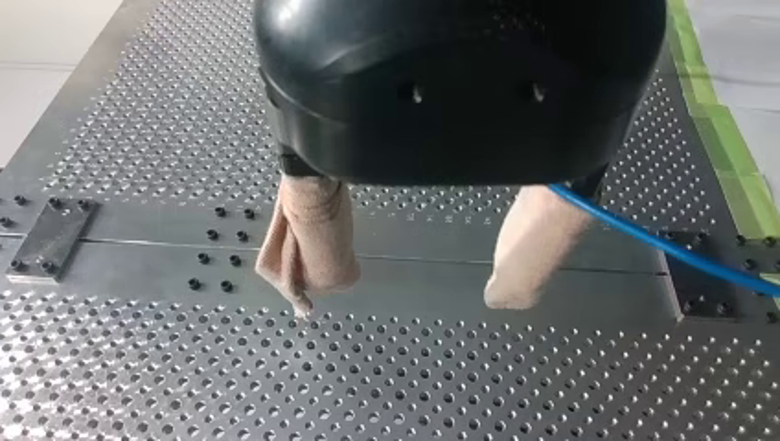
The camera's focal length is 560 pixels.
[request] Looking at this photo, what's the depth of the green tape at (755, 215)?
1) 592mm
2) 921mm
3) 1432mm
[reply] 1
